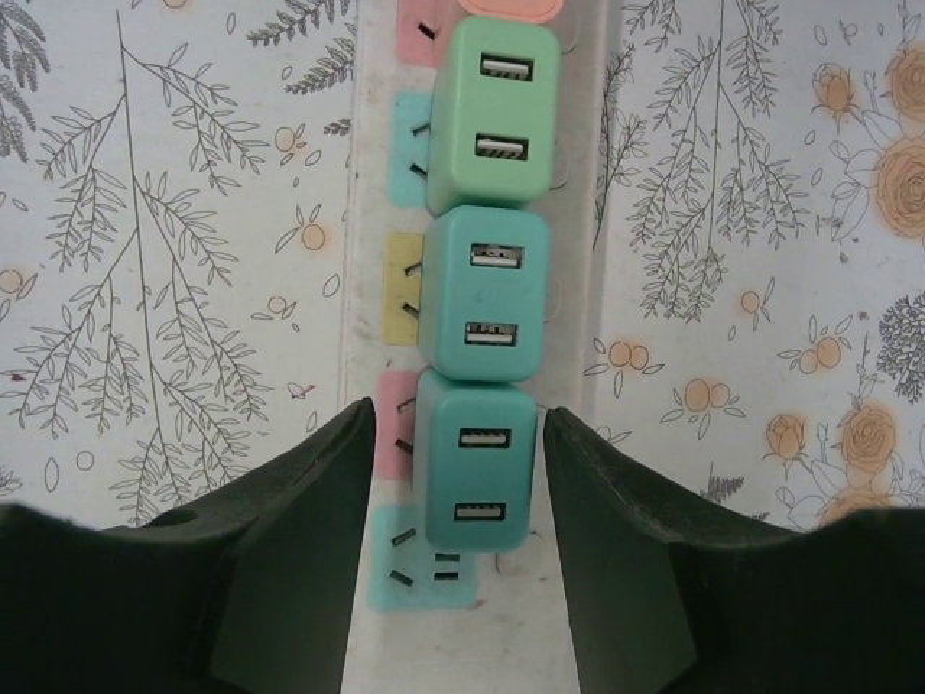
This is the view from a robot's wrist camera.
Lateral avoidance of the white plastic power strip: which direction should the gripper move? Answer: left
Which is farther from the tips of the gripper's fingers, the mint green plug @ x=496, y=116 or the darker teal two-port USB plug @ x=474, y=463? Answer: mint green plug
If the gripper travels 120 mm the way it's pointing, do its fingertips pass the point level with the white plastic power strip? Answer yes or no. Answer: yes
